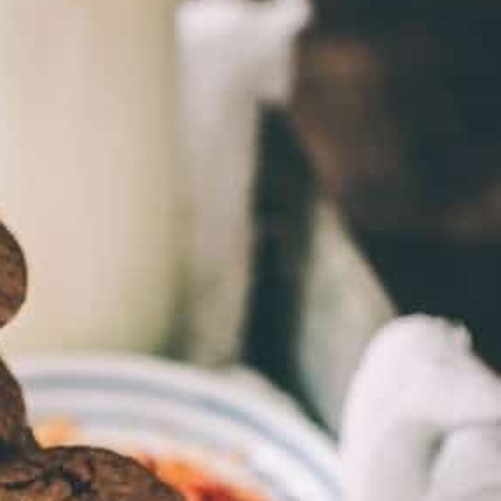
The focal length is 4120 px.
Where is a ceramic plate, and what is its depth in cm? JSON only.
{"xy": [191, 423], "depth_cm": 75.5}
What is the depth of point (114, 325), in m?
0.780
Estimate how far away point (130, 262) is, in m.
0.772
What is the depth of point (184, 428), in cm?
75.5
